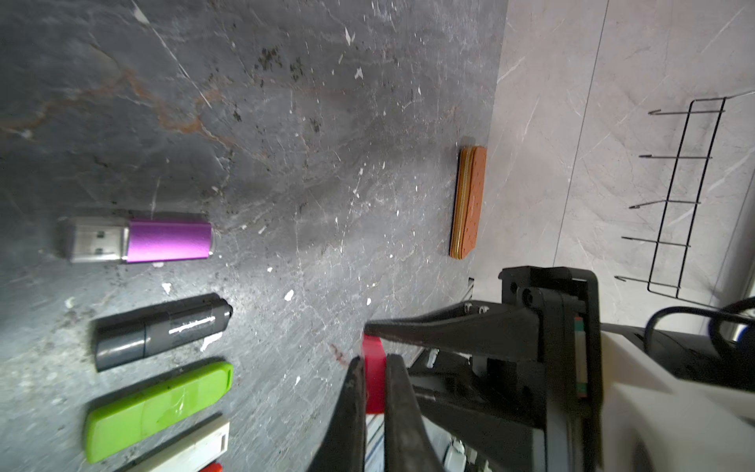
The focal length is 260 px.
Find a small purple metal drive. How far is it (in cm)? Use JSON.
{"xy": [168, 240], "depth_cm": 11.6}
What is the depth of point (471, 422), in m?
0.11
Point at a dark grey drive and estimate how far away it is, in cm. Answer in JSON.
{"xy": [163, 330], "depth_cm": 12.0}
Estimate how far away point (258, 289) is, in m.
0.17
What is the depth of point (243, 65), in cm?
13.7
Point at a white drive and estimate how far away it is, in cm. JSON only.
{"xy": [192, 447], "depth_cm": 14.0}
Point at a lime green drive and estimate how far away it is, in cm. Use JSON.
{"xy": [160, 408], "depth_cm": 12.4}
